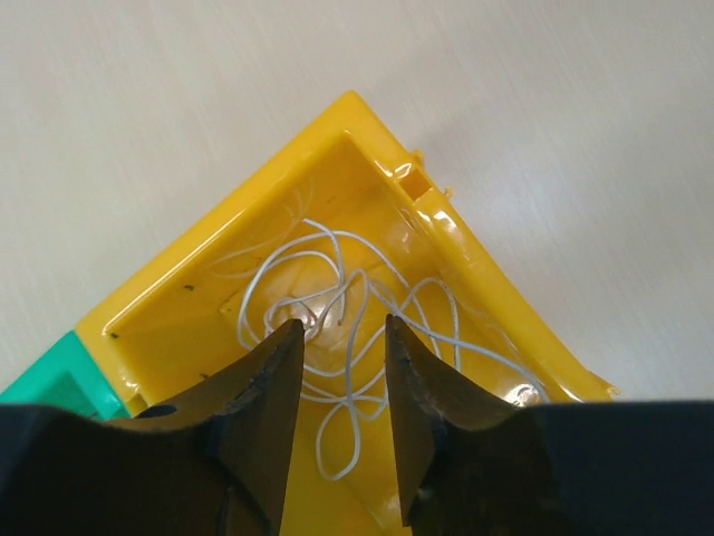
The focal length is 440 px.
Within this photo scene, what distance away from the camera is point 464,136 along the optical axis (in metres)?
0.20

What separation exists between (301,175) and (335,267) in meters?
0.07

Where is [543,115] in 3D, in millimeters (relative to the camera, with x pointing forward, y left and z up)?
(195, -82, 69)

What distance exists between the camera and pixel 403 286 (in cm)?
20.1

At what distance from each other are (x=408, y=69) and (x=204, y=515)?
19.6cm

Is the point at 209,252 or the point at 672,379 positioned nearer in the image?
the point at 209,252

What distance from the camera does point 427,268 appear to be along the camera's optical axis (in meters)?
0.20

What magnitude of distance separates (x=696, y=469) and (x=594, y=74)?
20.6 centimetres

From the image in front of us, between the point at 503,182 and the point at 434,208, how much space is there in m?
0.09

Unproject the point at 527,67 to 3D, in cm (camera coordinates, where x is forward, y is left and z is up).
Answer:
(19.6, -7.5, 9.1)

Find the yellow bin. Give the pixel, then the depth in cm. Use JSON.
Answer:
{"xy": [368, 156], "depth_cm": 12.9}

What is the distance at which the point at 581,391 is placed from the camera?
11.6 centimetres

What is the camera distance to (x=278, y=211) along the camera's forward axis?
0.15 meters

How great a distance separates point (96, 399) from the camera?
14.1cm

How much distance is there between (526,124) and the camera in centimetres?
19.6

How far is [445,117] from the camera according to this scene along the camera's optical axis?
201 mm

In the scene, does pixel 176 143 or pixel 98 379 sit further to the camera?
pixel 176 143

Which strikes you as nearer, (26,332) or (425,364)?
(425,364)

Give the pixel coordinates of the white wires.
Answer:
[335, 302]
